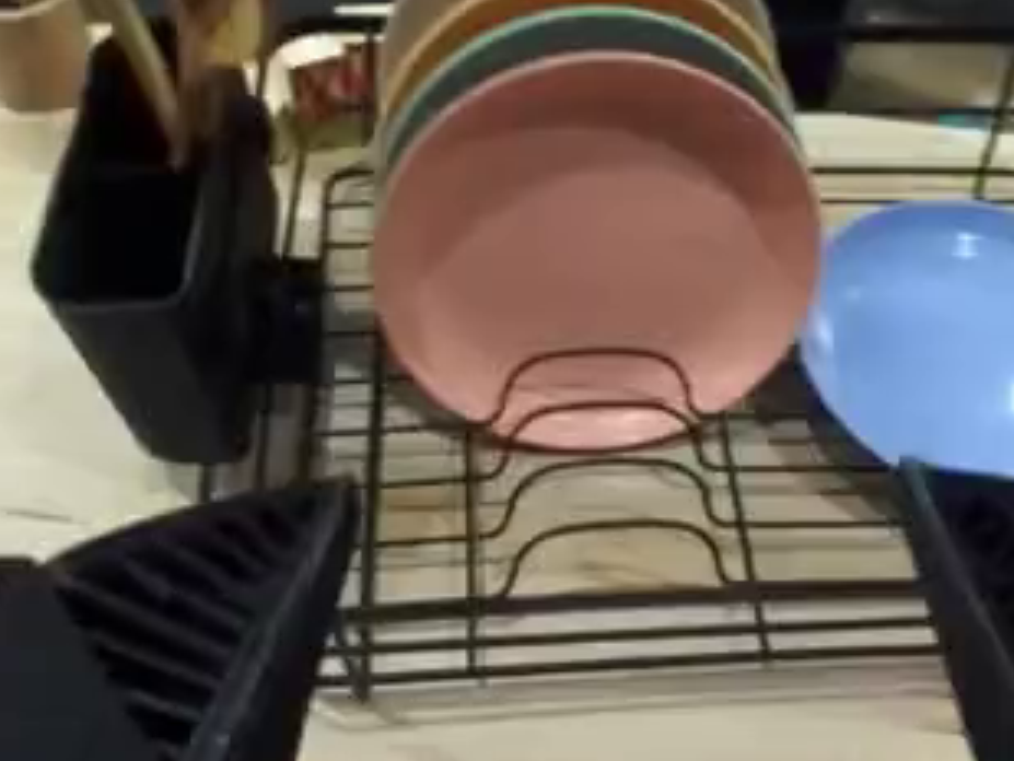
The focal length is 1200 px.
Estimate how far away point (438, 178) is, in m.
0.45
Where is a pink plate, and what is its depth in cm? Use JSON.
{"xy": [602, 227], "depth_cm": 47.2}
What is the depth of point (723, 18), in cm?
46.1
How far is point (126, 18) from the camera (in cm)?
46.4
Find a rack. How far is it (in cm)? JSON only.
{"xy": [697, 549], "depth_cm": 49.4}
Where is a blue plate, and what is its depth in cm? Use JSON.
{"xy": [995, 352], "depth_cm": 54.8}
